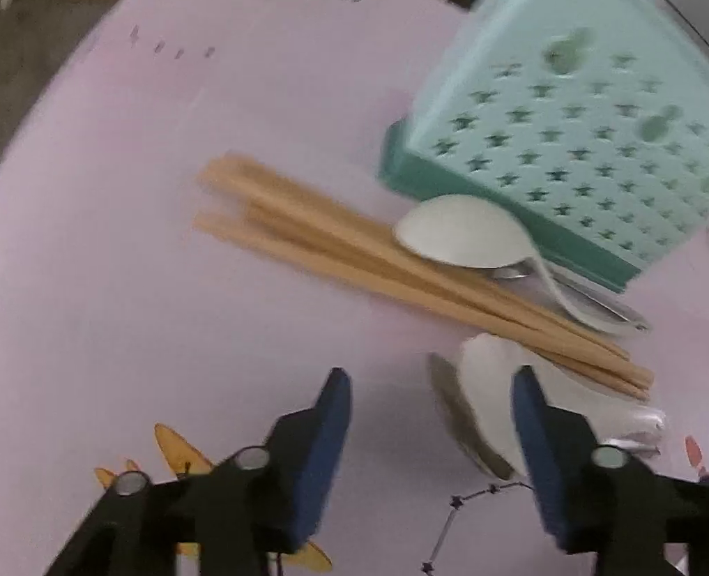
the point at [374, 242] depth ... 0.187 m
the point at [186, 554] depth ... 0.103 m
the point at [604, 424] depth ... 0.170 m
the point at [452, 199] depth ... 0.190 m
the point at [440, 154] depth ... 0.189 m
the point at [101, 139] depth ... 0.162 m
